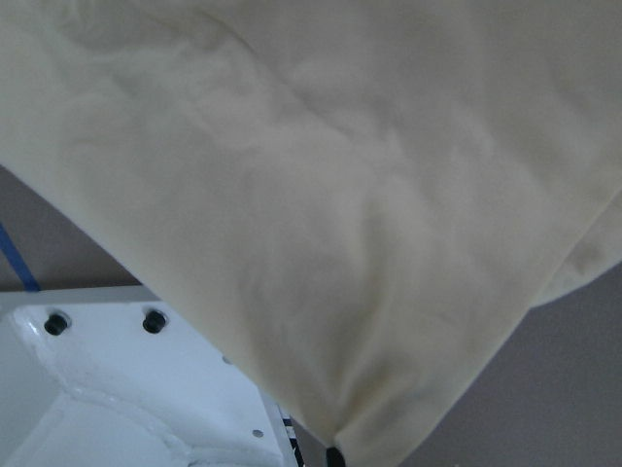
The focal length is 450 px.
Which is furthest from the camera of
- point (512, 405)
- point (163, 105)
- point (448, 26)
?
point (512, 405)

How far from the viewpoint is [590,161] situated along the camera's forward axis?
168 mm

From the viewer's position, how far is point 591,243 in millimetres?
176

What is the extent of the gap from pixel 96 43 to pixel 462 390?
19.6 cm

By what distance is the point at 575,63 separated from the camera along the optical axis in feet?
0.53

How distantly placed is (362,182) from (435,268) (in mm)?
45

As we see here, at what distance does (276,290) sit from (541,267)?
4.18 inches

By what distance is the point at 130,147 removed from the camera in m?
0.19

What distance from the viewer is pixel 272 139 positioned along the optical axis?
180 mm

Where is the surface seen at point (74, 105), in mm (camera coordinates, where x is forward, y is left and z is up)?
(187, 99, 53)

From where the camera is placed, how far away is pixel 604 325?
0.670 feet

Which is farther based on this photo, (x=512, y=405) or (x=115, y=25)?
(x=512, y=405)

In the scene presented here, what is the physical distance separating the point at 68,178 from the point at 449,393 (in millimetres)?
175

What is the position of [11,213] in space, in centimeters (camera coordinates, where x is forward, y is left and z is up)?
(24.5, 16.5, 1.0)

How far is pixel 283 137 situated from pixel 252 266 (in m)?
0.05

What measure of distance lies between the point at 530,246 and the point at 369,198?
0.07m

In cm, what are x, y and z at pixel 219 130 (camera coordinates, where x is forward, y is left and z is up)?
(18.4, 3.8, 4.1)

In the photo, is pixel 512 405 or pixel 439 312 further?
pixel 512 405

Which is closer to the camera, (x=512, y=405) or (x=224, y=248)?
(x=224, y=248)

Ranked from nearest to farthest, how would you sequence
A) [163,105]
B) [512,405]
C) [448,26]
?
[448,26], [163,105], [512,405]

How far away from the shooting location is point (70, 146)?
189 mm

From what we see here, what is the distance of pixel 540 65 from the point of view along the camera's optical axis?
16.3cm

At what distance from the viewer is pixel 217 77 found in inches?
6.96
